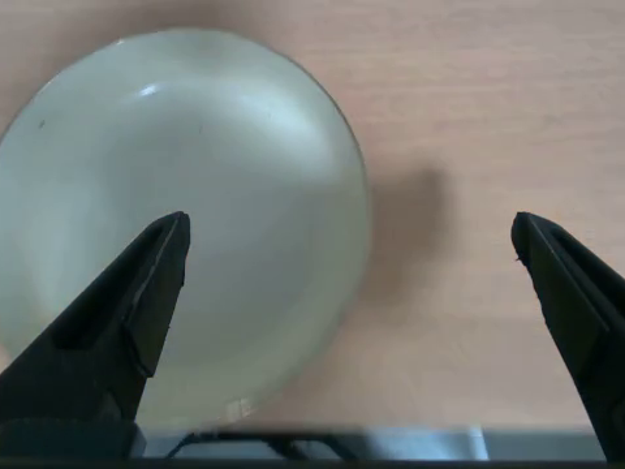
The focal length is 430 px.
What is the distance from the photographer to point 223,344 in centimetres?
16.8

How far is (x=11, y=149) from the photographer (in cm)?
18.0

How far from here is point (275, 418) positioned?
0.163 meters

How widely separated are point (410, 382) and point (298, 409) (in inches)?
1.71

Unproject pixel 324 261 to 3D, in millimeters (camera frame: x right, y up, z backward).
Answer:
(5, -10, -165)

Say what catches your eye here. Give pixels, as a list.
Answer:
- dish (168, 207)

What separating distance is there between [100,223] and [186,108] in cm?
5.9

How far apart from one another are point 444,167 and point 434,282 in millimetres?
44

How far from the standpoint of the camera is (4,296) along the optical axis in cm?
17.5

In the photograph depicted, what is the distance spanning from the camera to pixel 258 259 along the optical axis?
0.169 m

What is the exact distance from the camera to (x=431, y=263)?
16.2 cm

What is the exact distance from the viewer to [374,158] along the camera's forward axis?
0.168 m

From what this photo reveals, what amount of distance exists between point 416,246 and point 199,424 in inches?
4.06

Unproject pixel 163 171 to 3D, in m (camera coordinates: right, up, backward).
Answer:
(-0.060, 0.026, -0.176)

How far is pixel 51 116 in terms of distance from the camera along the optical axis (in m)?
0.181
